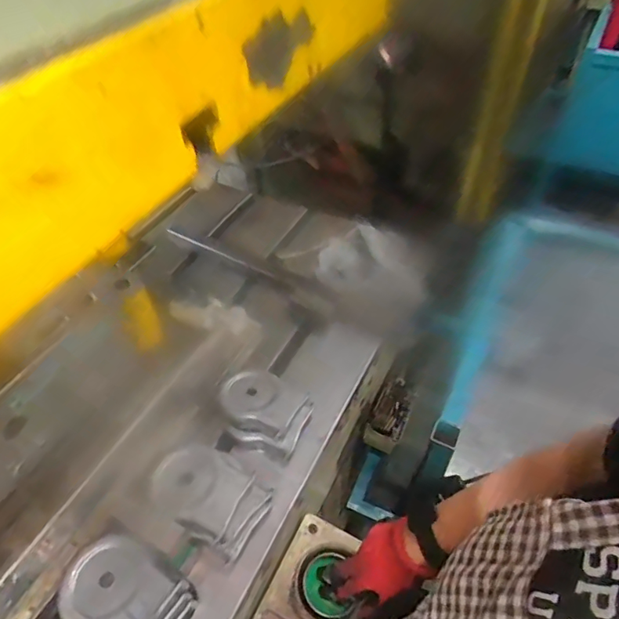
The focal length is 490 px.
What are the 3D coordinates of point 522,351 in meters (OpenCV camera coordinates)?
(0.525, 0.103, 1.200)

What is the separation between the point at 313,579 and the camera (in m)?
0.61

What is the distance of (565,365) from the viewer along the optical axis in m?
1.20

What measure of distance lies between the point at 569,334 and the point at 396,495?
1.03 metres

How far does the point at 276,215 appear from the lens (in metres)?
1.19

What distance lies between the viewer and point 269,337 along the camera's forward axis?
0.90 metres

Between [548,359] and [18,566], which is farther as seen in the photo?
[548,359]

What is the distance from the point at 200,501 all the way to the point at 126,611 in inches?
5.18

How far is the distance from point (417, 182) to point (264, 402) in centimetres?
48.7

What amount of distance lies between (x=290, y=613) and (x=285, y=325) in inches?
17.92

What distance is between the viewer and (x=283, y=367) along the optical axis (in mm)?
904

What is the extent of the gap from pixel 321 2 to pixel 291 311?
48.5 centimetres

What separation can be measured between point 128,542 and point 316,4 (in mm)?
691

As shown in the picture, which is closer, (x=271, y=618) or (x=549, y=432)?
(x=271, y=618)

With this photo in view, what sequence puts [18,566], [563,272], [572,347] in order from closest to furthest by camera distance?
1. [18,566]
2. [563,272]
3. [572,347]

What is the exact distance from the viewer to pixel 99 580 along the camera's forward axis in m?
0.53

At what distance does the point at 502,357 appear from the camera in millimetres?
1218

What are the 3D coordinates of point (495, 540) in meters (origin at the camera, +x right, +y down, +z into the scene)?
(0.113, 0.140, 0.295)

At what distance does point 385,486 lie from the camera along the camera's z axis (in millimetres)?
1875

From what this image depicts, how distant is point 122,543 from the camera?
557 millimetres

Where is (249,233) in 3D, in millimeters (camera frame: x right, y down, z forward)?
(-151, -191, 1226)

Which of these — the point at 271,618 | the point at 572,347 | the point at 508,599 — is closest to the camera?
the point at 508,599

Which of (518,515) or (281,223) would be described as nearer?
(518,515)
